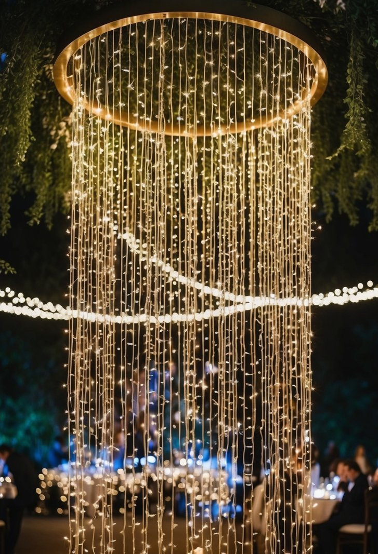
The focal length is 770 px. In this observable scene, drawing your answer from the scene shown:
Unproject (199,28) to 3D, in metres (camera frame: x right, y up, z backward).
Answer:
(0.08, 1.87, -5.83)

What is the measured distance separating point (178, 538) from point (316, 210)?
213 inches

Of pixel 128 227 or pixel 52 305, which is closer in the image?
pixel 128 227

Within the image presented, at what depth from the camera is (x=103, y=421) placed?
5.34 meters

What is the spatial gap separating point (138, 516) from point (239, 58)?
8.26 metres

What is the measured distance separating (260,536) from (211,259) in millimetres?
3466

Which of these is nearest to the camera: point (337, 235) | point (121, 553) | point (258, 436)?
point (121, 553)

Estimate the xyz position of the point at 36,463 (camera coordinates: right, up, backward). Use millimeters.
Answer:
(-2536, -3116, -12890)

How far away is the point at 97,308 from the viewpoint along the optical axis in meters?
5.51

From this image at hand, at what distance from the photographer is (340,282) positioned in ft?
41.2

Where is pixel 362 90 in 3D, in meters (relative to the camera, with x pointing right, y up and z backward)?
(1.17, 1.26, -5.23)

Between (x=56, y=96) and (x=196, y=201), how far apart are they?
202 cm

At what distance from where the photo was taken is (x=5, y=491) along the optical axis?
8213 millimetres

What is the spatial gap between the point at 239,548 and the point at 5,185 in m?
4.62

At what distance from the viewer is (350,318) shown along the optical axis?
12.9 meters

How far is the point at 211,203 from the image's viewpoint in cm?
577

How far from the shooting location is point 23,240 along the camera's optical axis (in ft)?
42.6

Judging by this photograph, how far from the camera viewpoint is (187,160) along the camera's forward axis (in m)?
6.53

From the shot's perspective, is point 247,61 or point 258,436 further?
point 258,436

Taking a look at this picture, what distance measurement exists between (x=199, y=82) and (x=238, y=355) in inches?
250

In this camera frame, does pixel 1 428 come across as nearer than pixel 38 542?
No

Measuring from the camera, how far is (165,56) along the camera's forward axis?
6284 millimetres

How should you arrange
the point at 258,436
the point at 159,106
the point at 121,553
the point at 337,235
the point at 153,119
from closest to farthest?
1. the point at 159,106
2. the point at 153,119
3. the point at 121,553
4. the point at 258,436
5. the point at 337,235
